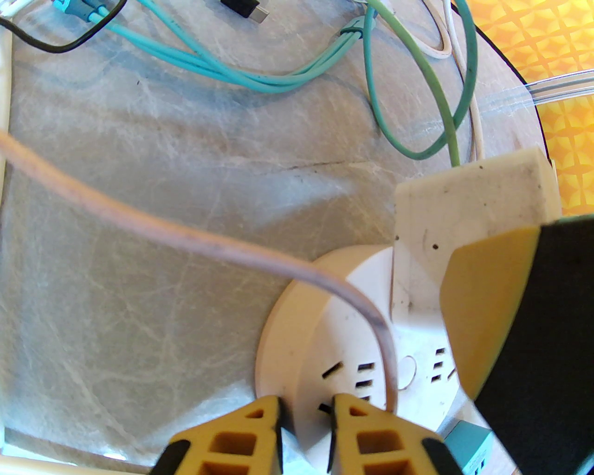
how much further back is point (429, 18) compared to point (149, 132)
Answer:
103 mm
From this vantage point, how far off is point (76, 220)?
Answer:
77 mm
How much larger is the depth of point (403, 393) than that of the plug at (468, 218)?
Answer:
28 mm
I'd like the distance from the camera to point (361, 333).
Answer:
96 mm
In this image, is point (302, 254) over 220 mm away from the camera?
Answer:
no
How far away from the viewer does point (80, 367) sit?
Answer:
75 mm
